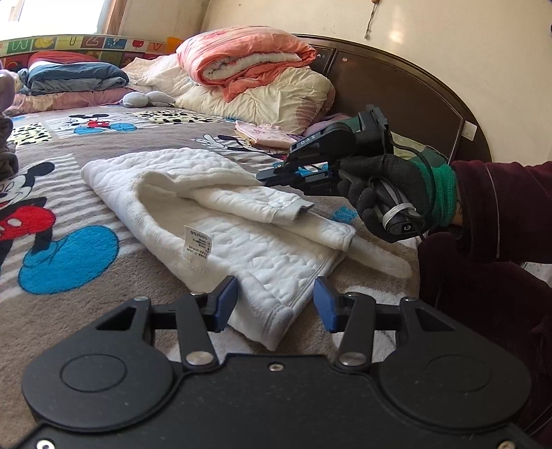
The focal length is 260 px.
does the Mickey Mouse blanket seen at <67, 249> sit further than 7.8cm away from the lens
yes
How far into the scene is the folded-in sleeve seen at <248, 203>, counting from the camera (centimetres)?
28.0cm
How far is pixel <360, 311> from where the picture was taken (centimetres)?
8.4cm
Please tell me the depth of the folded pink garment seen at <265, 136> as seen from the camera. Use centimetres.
70.1cm
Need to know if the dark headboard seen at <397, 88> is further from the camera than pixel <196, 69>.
yes
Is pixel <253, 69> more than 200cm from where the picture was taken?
no
